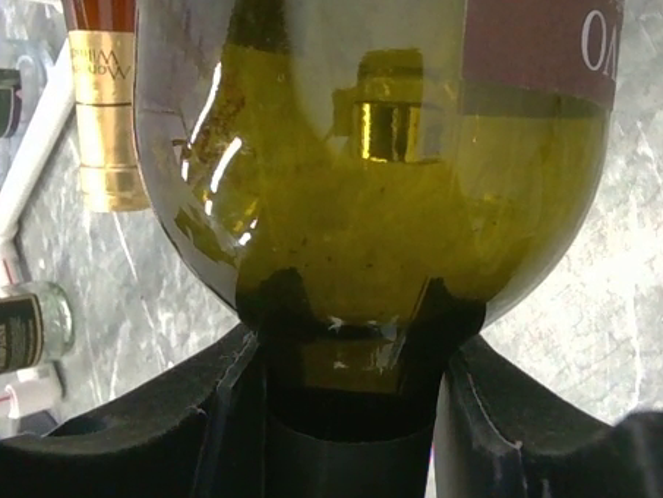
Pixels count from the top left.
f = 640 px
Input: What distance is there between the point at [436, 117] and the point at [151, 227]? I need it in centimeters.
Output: 45.5 centimeters
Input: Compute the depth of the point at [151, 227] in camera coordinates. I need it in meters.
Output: 0.512 meters
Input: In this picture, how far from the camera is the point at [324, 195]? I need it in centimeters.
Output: 8.8 centimeters
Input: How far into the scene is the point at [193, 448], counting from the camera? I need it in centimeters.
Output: 7.4 centimeters
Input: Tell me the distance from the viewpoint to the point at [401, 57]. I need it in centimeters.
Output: 8.1 centimeters
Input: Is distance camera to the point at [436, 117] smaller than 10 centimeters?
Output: yes
